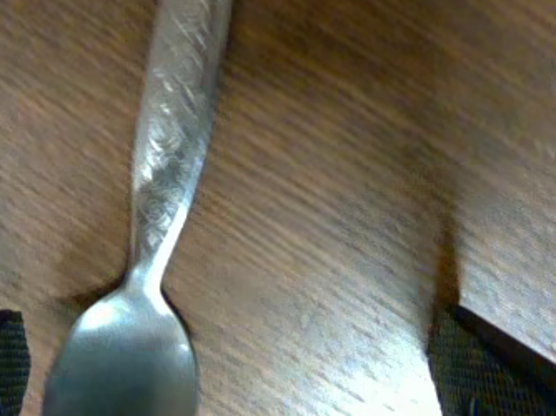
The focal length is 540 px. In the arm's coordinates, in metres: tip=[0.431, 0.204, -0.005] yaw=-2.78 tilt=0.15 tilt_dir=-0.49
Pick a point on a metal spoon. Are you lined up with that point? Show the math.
Metal spoon: at (122, 383)
Going straight down, the gripper lands at: (230, 317)
Error right in the image ≈ -0.020 m
Error up in the image ≈ -0.014 m
Image right, in the arm's axes = (cos(yaw), sin(yaw)) = (cos(-2.78), sin(-2.78)) = (-0.935, -0.354)
Image up, in the arm's axes = (-sin(yaw), cos(yaw)) = (0.354, -0.935)
Move = error right × image right + error up × image up = -0.020 × (-0.935, -0.354) + (-0.014) × (0.354, -0.935) = (0.014, 0.020) m
Target = tip + move = (0.431, 0.204) + (0.014, 0.020) = (0.445, 0.224) m
Distance to move = √(0.014² + 0.020²) = 0.024 m
Lined up (within 0.02 m)? 0.024 ≥ 0.02, so no
